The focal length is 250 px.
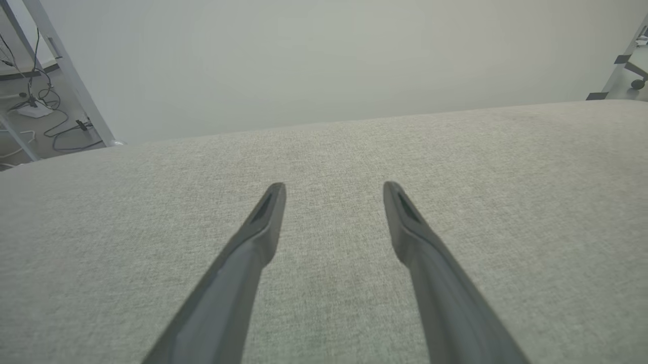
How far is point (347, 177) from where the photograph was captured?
0.690 feet

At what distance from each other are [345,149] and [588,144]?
10.17 inches

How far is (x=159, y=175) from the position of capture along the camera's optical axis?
224 mm

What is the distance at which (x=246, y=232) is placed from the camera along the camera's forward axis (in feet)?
0.251

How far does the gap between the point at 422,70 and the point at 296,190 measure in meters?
0.445

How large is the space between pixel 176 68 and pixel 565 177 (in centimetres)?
57.8

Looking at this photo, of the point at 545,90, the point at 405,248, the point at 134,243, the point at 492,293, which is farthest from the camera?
the point at 545,90

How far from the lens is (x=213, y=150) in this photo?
0.263 metres

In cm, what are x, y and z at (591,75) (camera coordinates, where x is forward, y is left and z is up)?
(56.1, -64.6, 23.5)

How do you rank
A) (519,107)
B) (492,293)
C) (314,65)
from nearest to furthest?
1. (492,293)
2. (519,107)
3. (314,65)

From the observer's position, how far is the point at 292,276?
0.139m

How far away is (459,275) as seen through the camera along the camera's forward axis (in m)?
0.063

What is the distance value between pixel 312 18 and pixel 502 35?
38.5 cm

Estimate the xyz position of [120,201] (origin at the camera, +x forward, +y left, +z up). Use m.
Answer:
(0.196, 0.165, -0.023)

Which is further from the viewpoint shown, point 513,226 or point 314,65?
point 314,65

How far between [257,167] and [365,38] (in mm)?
366

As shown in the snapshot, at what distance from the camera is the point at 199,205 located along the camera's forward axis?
189 mm

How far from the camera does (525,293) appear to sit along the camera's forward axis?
126 mm

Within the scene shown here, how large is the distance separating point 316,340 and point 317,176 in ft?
0.411

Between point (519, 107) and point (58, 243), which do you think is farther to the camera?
point (519, 107)

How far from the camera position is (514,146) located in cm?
24.5

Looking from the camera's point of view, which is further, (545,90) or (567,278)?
(545,90)

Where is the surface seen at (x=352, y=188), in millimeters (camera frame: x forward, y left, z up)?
(197, -22, -13)
